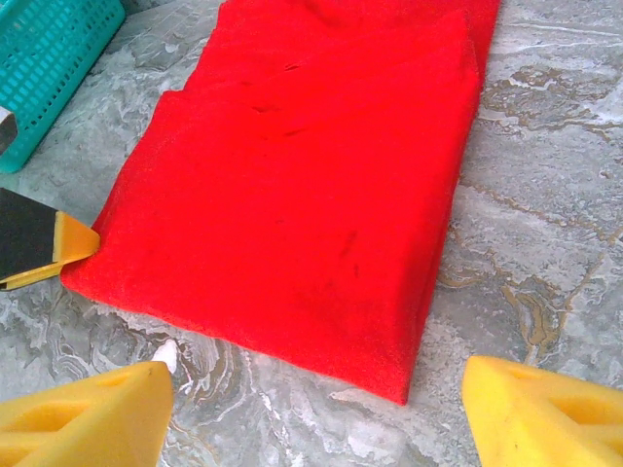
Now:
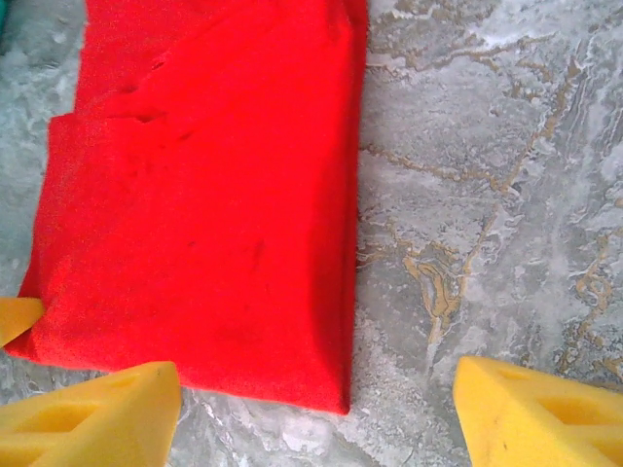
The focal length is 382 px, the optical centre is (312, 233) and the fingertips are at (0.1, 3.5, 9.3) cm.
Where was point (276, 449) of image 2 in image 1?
[339, 451]
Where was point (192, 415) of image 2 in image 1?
[245, 405]
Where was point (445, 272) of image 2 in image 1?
[545, 305]
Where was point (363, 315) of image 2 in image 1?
[454, 332]
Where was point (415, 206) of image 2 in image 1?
[518, 242]
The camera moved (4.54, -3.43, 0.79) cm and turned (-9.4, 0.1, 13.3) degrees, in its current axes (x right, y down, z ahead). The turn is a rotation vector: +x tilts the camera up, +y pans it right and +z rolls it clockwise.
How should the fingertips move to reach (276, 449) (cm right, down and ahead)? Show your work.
Same point in image 1: (339, 451)
Lens distortion: small
With the camera's turn undone = (339, 451) rotated by (9.4, -0.1, -13.3) degrees = (375, 364)
Parallax in x = 375 - 276 = 99 px
Pixels from centre = 375 - 312 = 63 px
Depth = (focal length × move right - pixels from centre × move ahead) / parallax = (382 × 4.54 - 63 × 0.79) / 99 = (1734.28 - 49.77) / 99 = 1684.51 / 99 = 17.0 cm
Right of the camera = (x - centre x) × depth / focal length = (276 - 312) × 17.0 / 382 = -1.6 cm
Down from the camera = (y - centre y) × depth / focal length = (449 - 233) × 17.0 / 382 = 9.6 cm
From the fingertips = (right, down, depth) - fingertips = (-1.6, 9.6, 17.0) - (0.1, 3.5, 9.3) = (-1.7, 6.1, 7.7) cm
Is that point where the fingertips would close? no
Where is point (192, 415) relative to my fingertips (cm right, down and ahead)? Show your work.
Same point in image 1: (245, 405)
Lens distortion: small
With the camera's turn undone = (245, 405) rotated by (9.4, -0.1, -13.3) degrees = (280, 345)
Parallax in x = 280 - 192 = 88 px
Pixels from centre = 280 - 312 = -32 px
Depth = (focal length × move right - pixels from centre × move ahead) / parallax = (382 × 4.54 - (-32) × 0.79) / 88 = (1734.28 - (-25.28)) / 88 = 1759.56 / 88 = 20.0 cm
Right of the camera ≈ -6.4 cm
Down from the camera ≈ 9.7 cm
From the fingertips = (right, down, depth) - fingertips = (-6.4, 9.7, 20.0) - (0.1, 3.5, 9.3) = (-6.5, 6.2, 10.7) cm
Is that point where the fingertips would close? no
